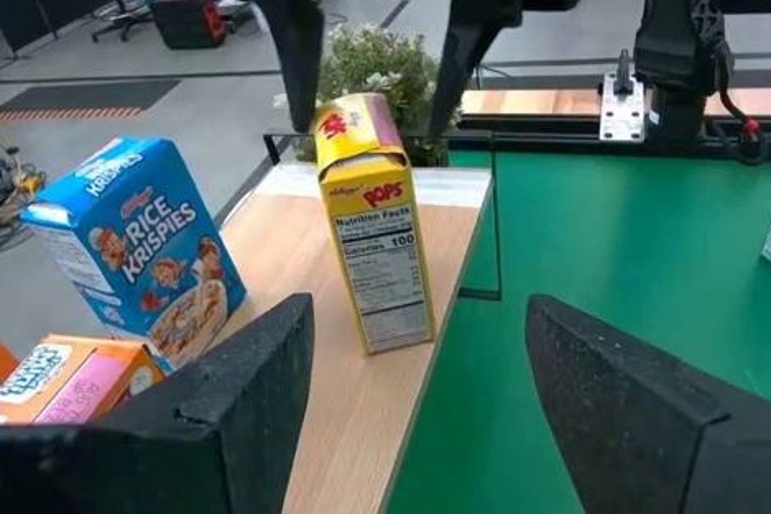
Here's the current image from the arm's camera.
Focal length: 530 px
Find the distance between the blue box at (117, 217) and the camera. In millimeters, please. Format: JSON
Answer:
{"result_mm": 260}
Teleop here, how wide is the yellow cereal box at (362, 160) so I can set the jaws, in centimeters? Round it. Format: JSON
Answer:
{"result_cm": 4}
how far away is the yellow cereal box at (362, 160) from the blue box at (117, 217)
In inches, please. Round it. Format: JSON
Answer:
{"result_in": 5}
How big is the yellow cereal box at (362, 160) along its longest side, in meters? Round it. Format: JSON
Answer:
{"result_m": 0.14}
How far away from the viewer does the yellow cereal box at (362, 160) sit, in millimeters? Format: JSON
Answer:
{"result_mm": 235}
